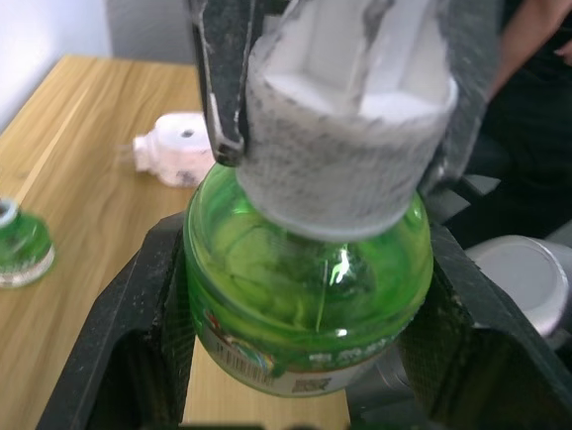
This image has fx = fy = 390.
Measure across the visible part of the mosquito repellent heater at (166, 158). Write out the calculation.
Physical size ≈ 6.5 cm
Edges: (166, 114), (166, 184)
Size in the image = 184 - 114 = 70 px
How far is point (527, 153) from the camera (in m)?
0.833
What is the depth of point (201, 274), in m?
0.064
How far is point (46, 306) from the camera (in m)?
0.246
